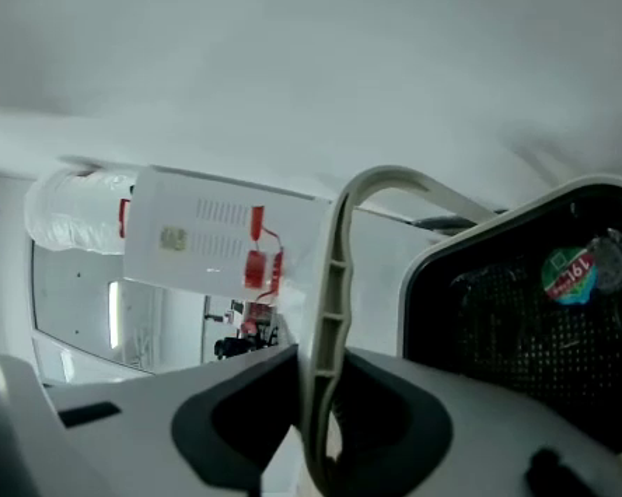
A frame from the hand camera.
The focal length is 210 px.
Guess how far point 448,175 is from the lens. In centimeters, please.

24 centimeters

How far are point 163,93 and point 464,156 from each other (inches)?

12 inches

